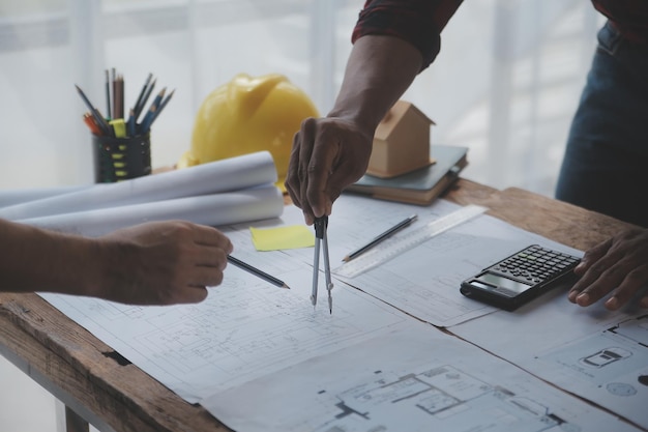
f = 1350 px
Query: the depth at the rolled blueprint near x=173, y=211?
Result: 186.8cm
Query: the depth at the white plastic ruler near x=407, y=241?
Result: 186.8cm
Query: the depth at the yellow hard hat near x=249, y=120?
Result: 201.6cm
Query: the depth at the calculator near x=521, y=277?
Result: 171.7cm
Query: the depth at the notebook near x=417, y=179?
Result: 202.7cm
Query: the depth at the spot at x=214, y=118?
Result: 203.8cm
